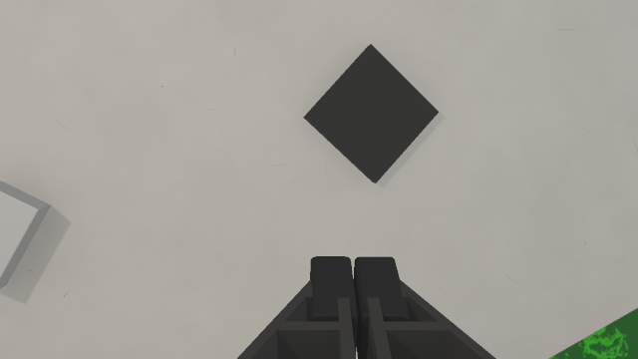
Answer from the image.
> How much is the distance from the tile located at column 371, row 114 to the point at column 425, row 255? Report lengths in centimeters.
11.7 centimeters
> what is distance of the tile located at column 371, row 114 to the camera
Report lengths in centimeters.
36.5 centimeters
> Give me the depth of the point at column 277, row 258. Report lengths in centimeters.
37.0 centimeters
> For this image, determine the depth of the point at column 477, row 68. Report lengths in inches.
15.2 inches
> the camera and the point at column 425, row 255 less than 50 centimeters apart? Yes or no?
yes
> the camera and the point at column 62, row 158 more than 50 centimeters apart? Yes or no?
no
